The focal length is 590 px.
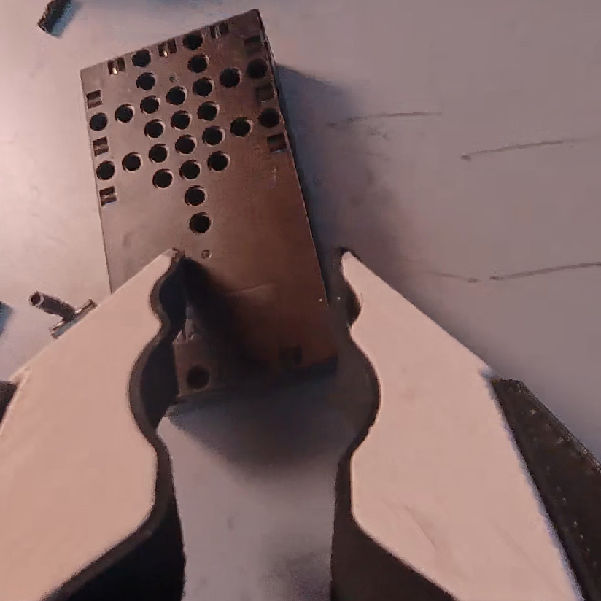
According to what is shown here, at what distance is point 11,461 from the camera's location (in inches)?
3.04

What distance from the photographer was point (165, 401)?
10.0 cm

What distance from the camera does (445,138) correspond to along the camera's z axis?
0.178 meters

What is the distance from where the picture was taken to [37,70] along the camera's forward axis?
0.685 feet

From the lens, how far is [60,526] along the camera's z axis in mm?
69

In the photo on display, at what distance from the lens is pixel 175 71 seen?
17.0 centimetres
